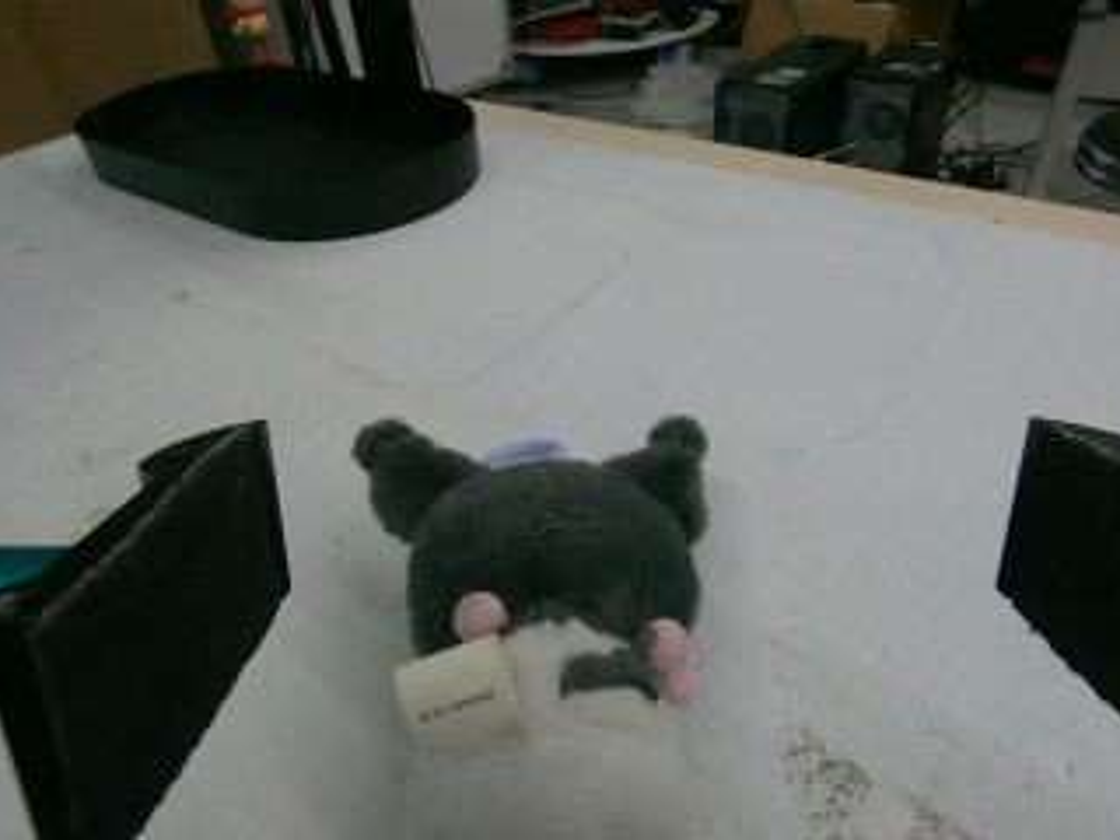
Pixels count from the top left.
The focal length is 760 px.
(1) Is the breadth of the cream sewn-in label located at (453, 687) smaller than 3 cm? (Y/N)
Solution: Y
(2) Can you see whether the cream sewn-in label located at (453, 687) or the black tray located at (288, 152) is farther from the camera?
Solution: black tray
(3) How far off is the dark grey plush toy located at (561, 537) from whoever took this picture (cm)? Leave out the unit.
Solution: 15.1
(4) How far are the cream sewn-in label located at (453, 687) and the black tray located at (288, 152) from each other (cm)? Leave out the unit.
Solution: 45.5
